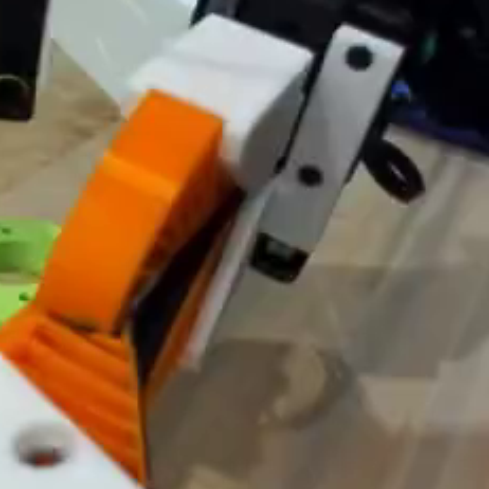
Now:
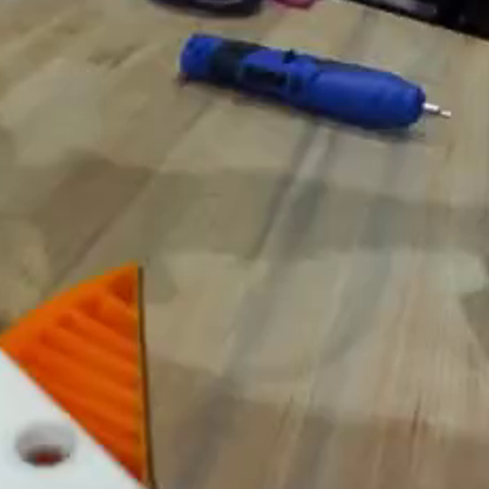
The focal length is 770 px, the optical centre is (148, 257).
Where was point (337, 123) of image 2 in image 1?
[472, 153]
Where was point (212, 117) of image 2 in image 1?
hidden
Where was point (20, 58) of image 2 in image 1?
hidden
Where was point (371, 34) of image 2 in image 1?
out of view
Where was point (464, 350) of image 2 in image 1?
out of view
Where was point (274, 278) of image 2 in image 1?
[395, 302]
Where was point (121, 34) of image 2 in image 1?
hidden
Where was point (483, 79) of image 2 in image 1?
out of view
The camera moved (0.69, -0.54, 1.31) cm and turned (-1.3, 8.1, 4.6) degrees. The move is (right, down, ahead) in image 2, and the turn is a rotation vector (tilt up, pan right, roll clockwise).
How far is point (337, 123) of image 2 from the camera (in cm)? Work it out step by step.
Same point in image 1: (472, 153)
Lens distortion: small
With the camera's turn undone = (472, 153) rotated by (1.3, -8.1, -4.6) degrees = (342, 120)
Disparity in x = 342 - 337 = 5 px, too small to triangulate
Depth by eye ≈ 64.7 cm
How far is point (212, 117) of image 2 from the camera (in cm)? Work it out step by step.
Same point in image 1: hidden, so can't triangulate
Depth by eye ≈ 62.0 cm
